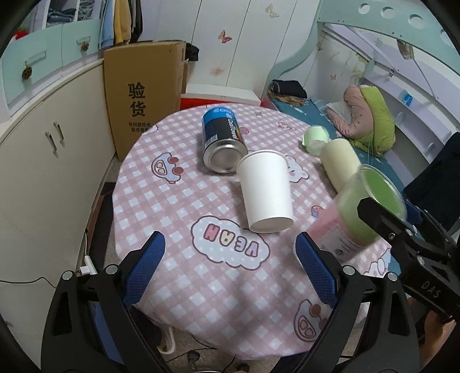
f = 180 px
<question>Is a finger opening of 0.1 m too small for the white paper cup near <262, 171>? (Y/N)</question>
<answer>N.</answer>
<question>Would getting the white paper cup near <262, 171> to the small light green cup near <315, 139> involve moving it closer to the camera or farther from the camera?</question>
<answer>Farther.</answer>
